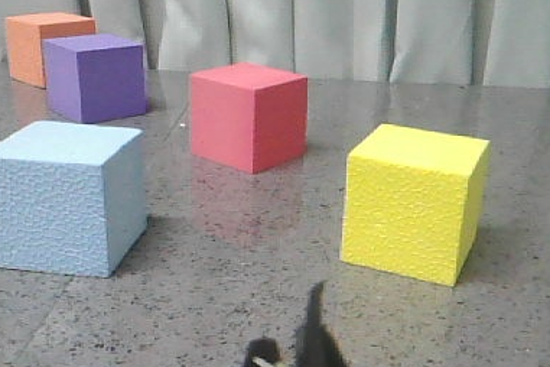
So the gripper opens to 1 inch. Is the red cube at (247,104) too wide for it? Return a boolean.
true
To put the yellow cube at (415,182) where the red cube at (247,104) is, should it go right or left in the photo?
left
On the screen, to get to the red cube at (247,104), which vertical direction does the yellow cube at (415,182) need to take?
up
